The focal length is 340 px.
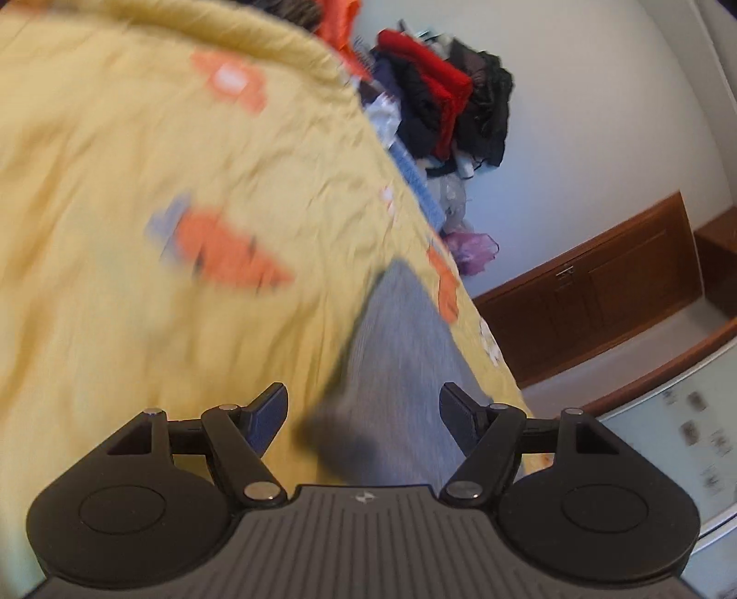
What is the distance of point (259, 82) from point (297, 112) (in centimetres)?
5.5

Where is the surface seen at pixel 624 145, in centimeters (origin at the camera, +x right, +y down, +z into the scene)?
(175.7, -108.7, 163.5)

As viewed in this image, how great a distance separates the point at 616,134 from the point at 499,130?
0.920 metres

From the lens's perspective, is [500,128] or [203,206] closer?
[203,206]

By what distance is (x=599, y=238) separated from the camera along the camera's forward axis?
6.372ft

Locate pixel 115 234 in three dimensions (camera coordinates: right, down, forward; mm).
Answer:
(-108, -31, 119)

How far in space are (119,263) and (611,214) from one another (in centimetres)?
259.2

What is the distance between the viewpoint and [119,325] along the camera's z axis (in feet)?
0.356

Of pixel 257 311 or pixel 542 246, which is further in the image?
pixel 542 246

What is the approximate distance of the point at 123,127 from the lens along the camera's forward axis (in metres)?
0.136

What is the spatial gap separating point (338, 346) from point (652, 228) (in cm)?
263.2

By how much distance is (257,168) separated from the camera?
23.6 centimetres

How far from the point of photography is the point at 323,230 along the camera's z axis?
0.279m

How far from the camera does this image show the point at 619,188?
1.772 meters

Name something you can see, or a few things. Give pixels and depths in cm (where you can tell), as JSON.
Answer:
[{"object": "yellow bedspread", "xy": [137, 230], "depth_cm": 13.0}, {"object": "grey knit garment", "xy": [395, 349]}]

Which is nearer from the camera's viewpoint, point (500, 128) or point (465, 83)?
point (465, 83)

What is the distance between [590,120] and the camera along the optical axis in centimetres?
165.2

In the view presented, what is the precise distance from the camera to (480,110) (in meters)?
1.487
